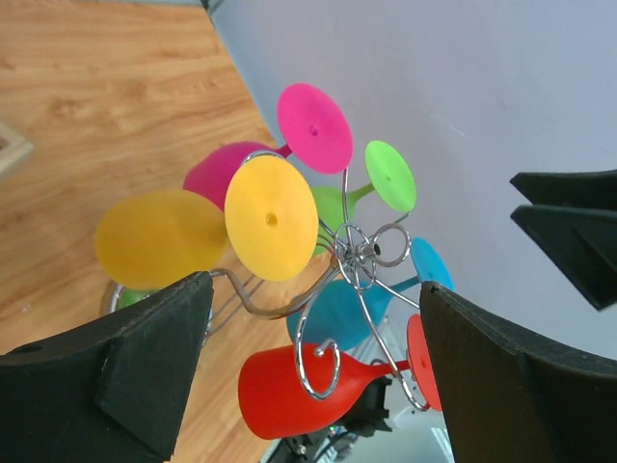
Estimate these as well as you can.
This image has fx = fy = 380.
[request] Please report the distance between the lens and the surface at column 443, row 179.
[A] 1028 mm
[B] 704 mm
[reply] B
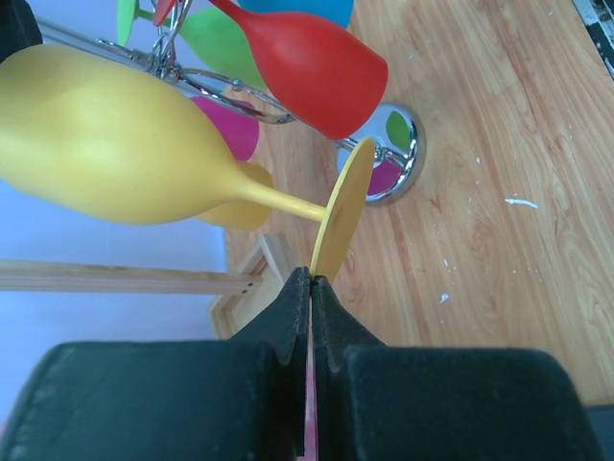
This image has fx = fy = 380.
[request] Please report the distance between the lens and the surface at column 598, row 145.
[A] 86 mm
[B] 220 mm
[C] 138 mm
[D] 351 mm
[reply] D
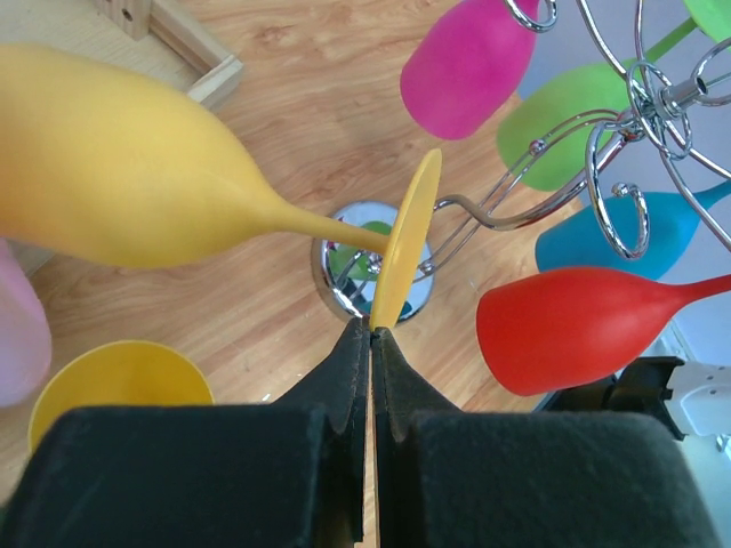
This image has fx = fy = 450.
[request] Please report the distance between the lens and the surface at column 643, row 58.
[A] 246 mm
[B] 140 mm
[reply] A
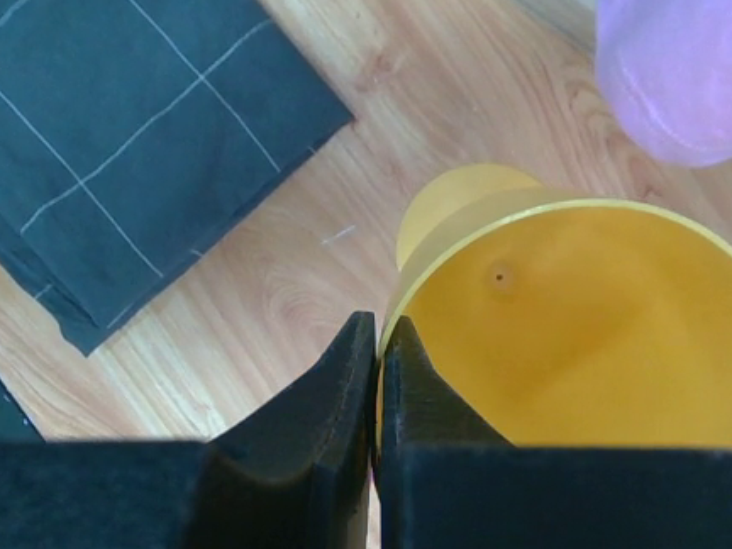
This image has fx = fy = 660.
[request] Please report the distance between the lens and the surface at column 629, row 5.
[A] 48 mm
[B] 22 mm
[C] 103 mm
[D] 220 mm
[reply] D
